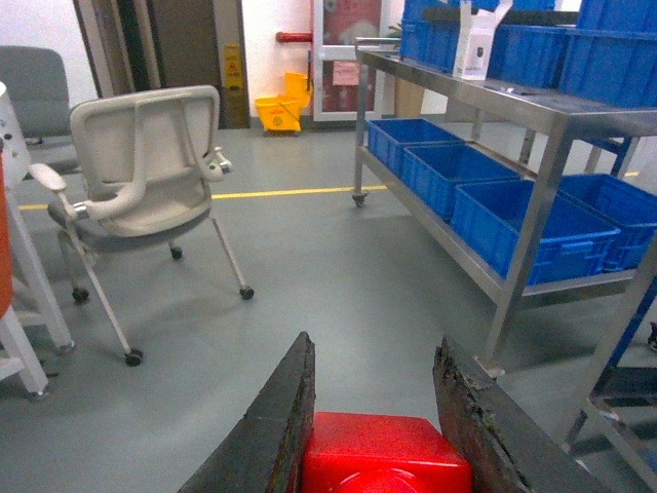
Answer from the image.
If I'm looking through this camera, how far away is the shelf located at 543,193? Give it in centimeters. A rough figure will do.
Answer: Approx. 99 cm
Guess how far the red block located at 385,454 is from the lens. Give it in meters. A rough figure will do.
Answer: Approx. 0.08 m
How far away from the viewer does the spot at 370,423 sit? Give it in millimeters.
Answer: Approx. 88 mm
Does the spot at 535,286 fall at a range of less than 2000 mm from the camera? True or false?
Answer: True
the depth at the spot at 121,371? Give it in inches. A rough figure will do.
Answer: Approx. 55 in
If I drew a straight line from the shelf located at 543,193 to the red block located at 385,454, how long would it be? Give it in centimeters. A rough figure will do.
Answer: Approx. 106 cm
